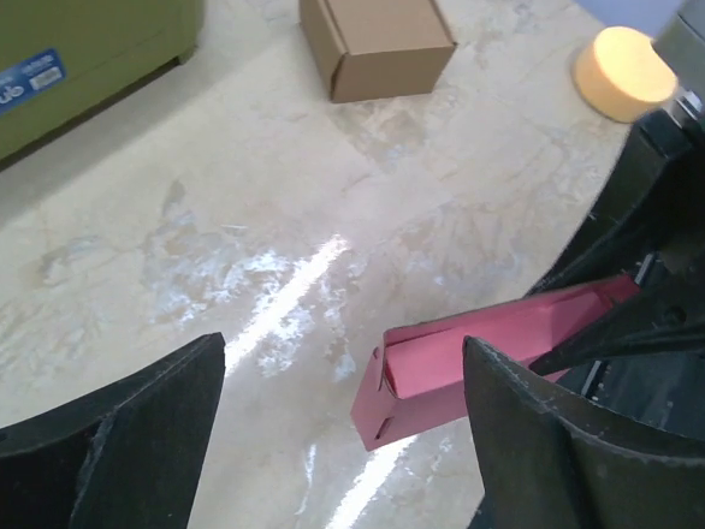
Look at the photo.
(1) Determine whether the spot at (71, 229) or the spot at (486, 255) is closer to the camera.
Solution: the spot at (71, 229)
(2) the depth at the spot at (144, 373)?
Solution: 10.8 centimetres
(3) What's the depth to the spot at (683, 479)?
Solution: 4.5 centimetres
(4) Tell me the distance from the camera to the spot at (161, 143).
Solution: 38.7 centimetres
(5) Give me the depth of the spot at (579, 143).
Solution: 49.8 centimetres
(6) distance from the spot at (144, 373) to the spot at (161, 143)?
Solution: 32.3 centimetres
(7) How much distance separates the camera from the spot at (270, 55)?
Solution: 44.4 centimetres
